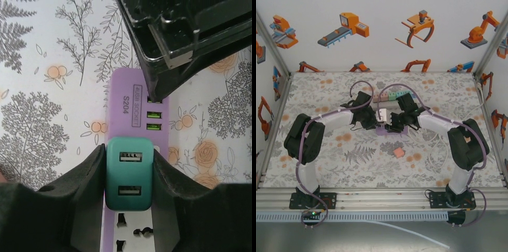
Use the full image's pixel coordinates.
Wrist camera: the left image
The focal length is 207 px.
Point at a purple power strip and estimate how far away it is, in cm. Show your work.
Pixel: (119, 89)
Endpoints: (108, 110), (168, 114)
Size in the image = √((168 − 108)² + (114 − 110)²) = 60 px
Real size ≈ 4.8 cm
Depth = focal length × real size / size in the image = 207 × 4.8 / 60 = 16.6 cm
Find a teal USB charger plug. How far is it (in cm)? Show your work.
Pixel: (129, 179)
Endpoints: (128, 211), (130, 137)
Size in the image = √((130 − 128)² + (211 − 137)²) = 74 px
Real size ≈ 4.2 cm
Depth = focal length × real size / size in the image = 207 × 4.2 / 74 = 11.7 cm
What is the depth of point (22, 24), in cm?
17.3
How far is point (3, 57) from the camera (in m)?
0.173
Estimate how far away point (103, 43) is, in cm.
18.8
